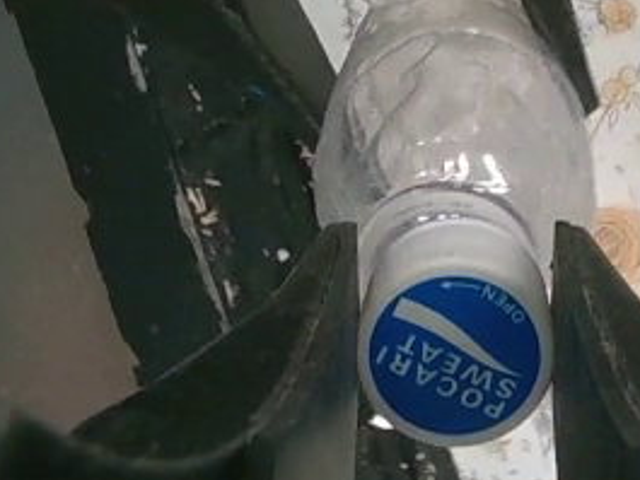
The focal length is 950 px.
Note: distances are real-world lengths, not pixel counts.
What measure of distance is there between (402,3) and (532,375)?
0.12 metres

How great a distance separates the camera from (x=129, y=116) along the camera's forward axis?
52.2cm

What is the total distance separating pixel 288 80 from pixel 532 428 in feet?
0.98

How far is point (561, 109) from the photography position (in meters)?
0.19

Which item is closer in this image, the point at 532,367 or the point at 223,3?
the point at 532,367

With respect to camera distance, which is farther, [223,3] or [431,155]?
[223,3]

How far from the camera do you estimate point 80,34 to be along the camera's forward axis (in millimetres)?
529

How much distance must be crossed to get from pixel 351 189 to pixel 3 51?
40.3 cm

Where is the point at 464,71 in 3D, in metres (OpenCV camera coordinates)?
(0.028, -0.033, 0.183)

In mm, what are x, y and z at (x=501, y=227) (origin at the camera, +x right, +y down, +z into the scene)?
(27, -2, 143)

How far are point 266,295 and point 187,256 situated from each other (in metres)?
0.05

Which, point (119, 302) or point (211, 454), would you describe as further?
point (119, 302)

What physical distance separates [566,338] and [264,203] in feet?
1.31

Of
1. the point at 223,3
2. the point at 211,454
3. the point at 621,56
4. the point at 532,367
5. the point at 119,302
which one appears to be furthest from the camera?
the point at 119,302

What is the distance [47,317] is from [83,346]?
0.084 feet

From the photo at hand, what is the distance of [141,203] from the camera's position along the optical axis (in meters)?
0.52

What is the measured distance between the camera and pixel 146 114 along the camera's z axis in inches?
20.47

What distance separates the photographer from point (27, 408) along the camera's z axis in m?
0.54

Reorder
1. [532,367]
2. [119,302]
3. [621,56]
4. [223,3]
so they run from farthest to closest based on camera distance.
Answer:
[119,302] > [621,56] > [223,3] > [532,367]

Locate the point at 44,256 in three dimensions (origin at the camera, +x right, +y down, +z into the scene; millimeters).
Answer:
(-144, 7, 537)

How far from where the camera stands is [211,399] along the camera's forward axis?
3.33 inches

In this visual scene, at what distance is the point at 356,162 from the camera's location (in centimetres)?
19.3

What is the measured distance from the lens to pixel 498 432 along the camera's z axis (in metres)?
0.14
